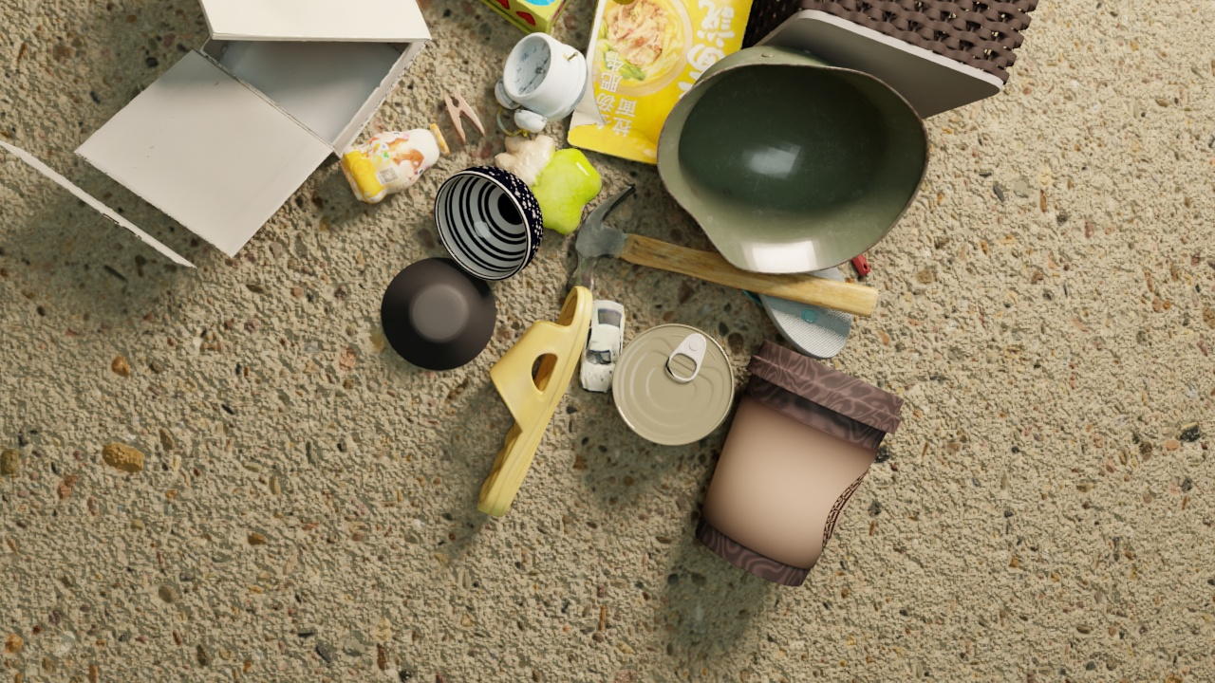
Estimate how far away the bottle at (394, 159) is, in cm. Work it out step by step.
Endpoints: (348, 182), (443, 136)
Physical size ≈ 11.0 cm
Apparent size = √((443 − 348)² + (182 − 136)²) = 106 px
Focal length ≈ 870 px
Distance = focal length × physical size / apparent size = 870 × 11.0 / 106 = 90.3 cm
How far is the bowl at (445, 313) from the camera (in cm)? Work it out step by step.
Endpoints: (380, 313), (496, 313)
Physical size ≈ 12.4 cm
Apparent size = 496 − 380 = 116 px
Distance = focal length × physical size / apparent size = 870 × 12.4 / 116 = 93.0 cm
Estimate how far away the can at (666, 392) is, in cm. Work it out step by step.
Endpoints: (611, 384), (735, 384)
Physical size ≈ 13.4 cm
Apparent size = 735 − 611 = 124 px
Distance = focal length × physical size / apparent size = 870 × 13.4 / 124 = 94.0 cm
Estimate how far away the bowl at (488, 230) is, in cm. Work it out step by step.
Endpoints: (488, 166), (488, 280)
Physical size ≈ 12.1 cm
Apparent size = 280 − 166 = 114 px
Distance = focal length × physical size / apparent size = 870 × 12.1 / 114 = 92.3 cm
